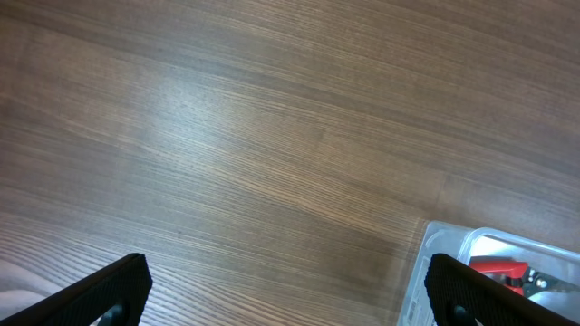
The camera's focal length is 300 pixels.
Query: If I want the fingers aimed exactly at the pliers, how do I shift them without going forward? Tell me briefly.
Result: That's 29.0 cm to the right and 21.4 cm down.
Query: Moving forward 29 cm along where it's aimed, does the hand stay short of the pliers? Answer yes or no.
Result: No.
